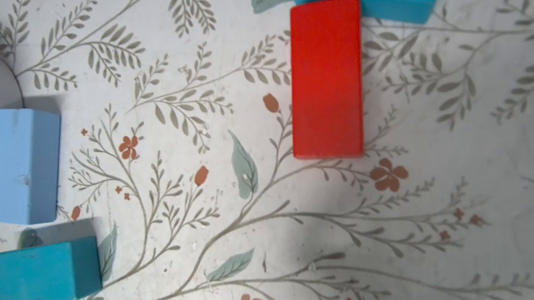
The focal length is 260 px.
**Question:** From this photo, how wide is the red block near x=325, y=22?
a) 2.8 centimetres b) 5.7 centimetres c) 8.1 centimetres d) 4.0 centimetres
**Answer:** a) 2.8 centimetres

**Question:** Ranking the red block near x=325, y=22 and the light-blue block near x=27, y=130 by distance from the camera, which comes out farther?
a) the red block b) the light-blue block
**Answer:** b) the light-blue block

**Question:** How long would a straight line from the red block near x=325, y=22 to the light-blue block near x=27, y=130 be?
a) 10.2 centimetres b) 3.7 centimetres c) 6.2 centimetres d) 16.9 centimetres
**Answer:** d) 16.9 centimetres

